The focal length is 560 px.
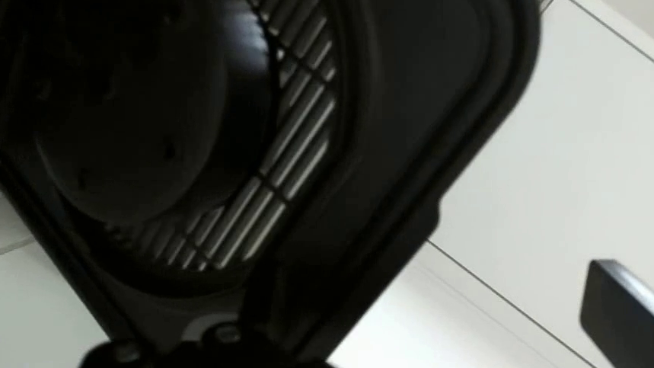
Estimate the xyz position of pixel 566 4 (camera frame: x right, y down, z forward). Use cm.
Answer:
(30.2, -22.6, 71.9)

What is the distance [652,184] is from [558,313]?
0.828 ft

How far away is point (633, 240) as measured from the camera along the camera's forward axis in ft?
2.68

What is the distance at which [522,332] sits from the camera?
936mm

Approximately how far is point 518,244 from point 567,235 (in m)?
0.07

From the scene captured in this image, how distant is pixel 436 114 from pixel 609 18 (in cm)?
70.1

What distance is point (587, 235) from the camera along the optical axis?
833mm

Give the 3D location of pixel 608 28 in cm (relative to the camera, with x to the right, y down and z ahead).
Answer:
(35.5, -19.5, 71.7)

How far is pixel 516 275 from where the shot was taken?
0.89 m

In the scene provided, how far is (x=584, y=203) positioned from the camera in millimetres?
817

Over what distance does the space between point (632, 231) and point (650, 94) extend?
0.660 feet

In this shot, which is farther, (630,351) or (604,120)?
(604,120)

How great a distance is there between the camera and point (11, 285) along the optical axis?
0.83 m

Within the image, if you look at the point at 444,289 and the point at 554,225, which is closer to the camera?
the point at 554,225

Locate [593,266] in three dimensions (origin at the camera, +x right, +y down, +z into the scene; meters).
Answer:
(0.074, 0.023, 0.154)

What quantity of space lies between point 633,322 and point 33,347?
2.729 feet

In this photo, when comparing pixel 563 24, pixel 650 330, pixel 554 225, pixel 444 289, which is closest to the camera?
pixel 650 330

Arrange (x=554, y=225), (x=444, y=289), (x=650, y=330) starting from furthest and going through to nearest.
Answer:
(x=444, y=289)
(x=554, y=225)
(x=650, y=330)

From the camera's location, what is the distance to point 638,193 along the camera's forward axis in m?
0.79

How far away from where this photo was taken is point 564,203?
0.82 m

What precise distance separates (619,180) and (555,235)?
0.394 feet

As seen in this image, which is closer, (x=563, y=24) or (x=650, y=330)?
(x=650, y=330)

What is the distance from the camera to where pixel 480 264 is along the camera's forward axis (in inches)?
35.44
